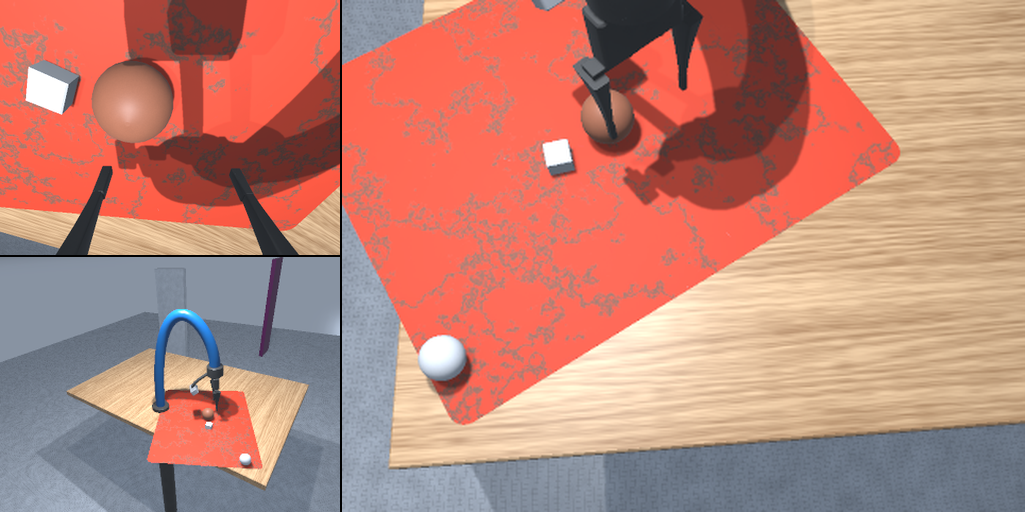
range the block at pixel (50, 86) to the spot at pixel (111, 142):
76 mm
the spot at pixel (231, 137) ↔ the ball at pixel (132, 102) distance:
119 mm
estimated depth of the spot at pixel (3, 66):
139 mm
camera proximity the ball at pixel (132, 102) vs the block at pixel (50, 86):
the ball
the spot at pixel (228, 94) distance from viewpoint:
160 mm
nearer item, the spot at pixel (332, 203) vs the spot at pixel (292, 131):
the spot at pixel (292, 131)
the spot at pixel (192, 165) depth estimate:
204 mm
